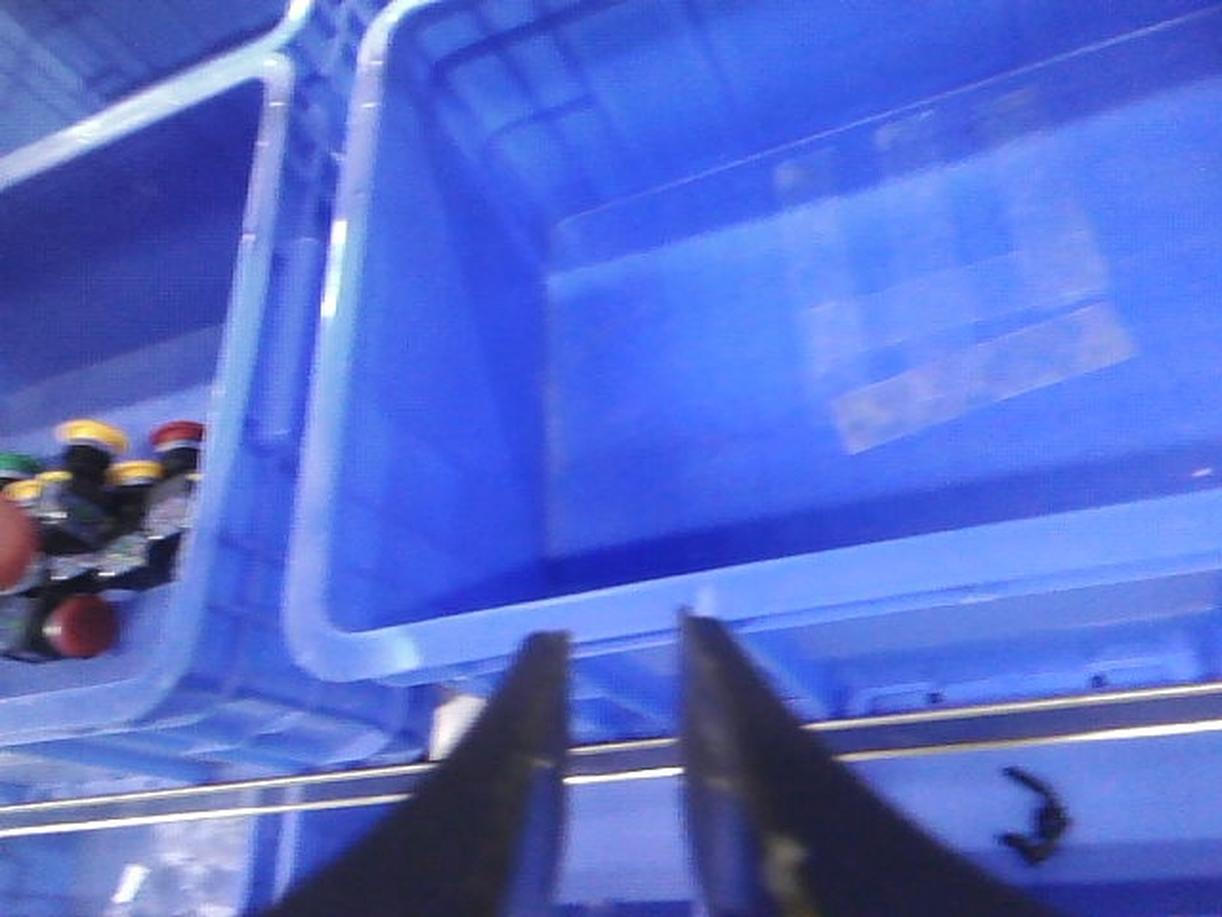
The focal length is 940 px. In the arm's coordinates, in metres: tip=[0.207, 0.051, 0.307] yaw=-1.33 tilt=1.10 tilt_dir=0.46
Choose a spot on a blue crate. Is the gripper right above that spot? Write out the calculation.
Blue crate: pixel (795, 319)
Going straight down, the gripper lands at: (629, 694)
Error right in the image ≈ -0.005 m, ignoring height (the point only appears right of the landing spot because of the viewpoint)
Error up in the image ≈ 0.307 m
Image right, in the arm's axes = (cos(yaw), sin(yaw)) = (cos(-1.33), sin(-1.33)) = (0.238, -0.971)
Image up, in the arm's axes = (-sin(yaw), cos(yaw)) = (0.971, 0.238)
Move = error right · image right + error up · image up = -0.005 · (0.238, -0.971) + 0.307 · (0.971, 0.238) = (0.297, 0.078) m
New position = tip + move = (0.207, 0.051) + (0.297, 0.078) = (0.504, 0.129) m
Length of the move = √(0.297² + 0.078²) = 0.307 m
Lined up (within 0.02 m)? 0.307 ≥ 0.02, so no
